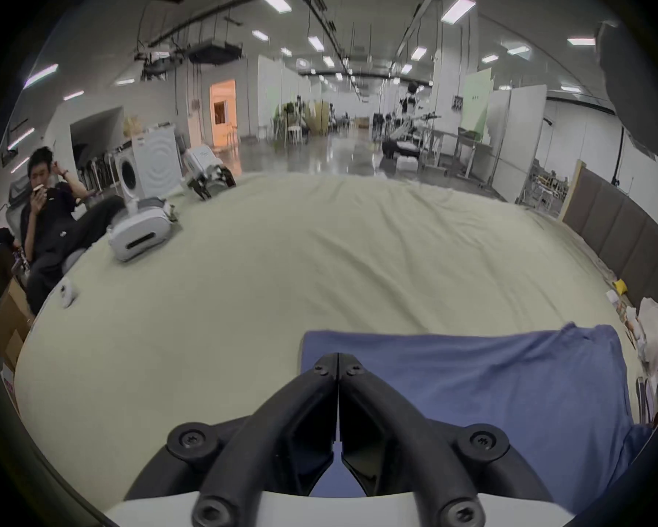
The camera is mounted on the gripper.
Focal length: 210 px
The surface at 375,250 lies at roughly 32.6 cm from the camera.
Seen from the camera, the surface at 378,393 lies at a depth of 7.0 cm.
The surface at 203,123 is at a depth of 495.7 cm.
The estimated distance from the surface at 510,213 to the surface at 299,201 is 70.9 cm.
